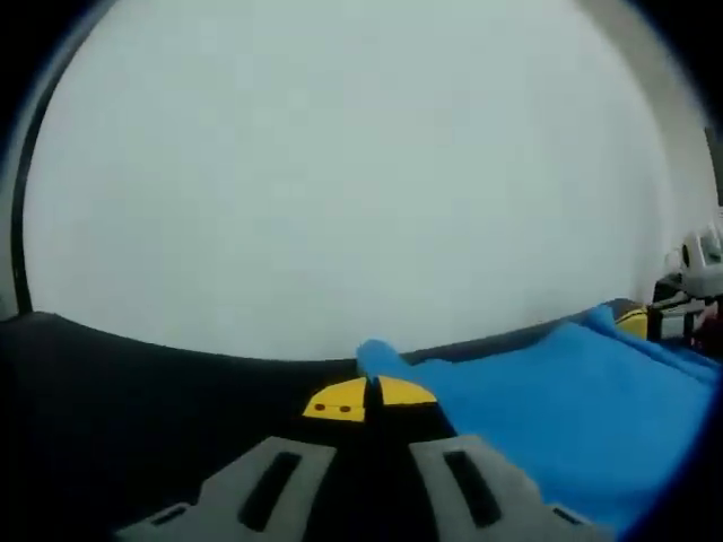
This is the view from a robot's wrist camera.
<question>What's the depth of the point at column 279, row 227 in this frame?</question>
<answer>Estimated at 0.164 m.</answer>
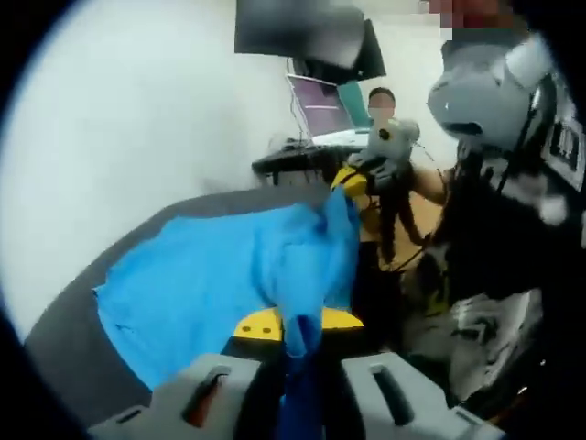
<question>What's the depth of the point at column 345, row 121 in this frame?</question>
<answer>Estimated at 0.706 m.</answer>
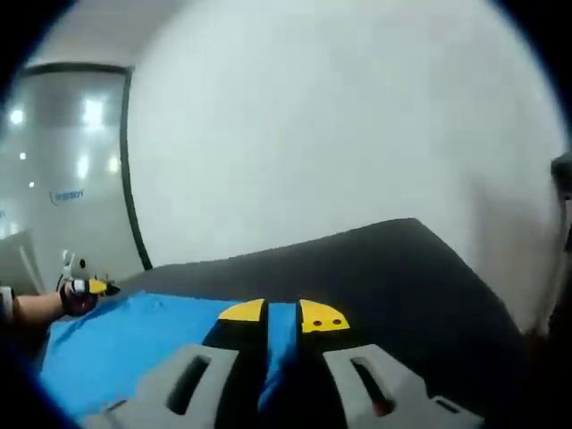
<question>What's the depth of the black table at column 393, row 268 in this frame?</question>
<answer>Estimated at 0.173 m.</answer>
